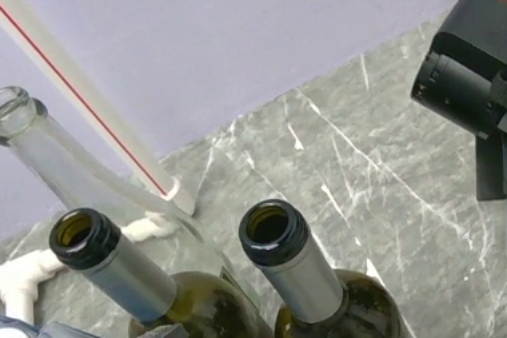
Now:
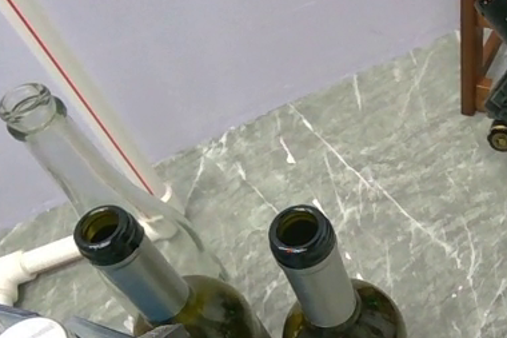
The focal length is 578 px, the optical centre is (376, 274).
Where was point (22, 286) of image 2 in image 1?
[41, 285]
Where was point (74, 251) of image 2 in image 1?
hidden
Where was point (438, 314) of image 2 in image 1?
[450, 298]
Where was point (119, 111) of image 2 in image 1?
[125, 106]
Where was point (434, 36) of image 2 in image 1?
[442, 9]
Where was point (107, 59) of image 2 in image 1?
[109, 54]
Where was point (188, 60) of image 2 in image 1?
[190, 50]
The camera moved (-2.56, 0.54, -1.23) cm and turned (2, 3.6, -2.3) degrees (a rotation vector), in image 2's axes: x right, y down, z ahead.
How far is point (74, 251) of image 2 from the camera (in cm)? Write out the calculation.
Same point in image 1: hidden, so can't triangulate
Estimated depth ~ 62.1 cm
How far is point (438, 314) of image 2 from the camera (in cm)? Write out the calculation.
Same point in image 1: (450, 298)
Lens distortion: small
Without the rotation = (450, 298) rotated by (-2, -3.6, 2.3) degrees = (412, 320)
Disparity in x = 412 - 438 = -26 px
Pixels from centre = 412 - 376 = 36 px
Depth = (focal length * move right - pixels from centre * move ahead) / disparity = (578 * (-2.56) - 36 * (-1.23)) / (-26) = (-1479.68 - (-44.28)) / (-26) = -1435.4 / (-26) = 55.2 cm
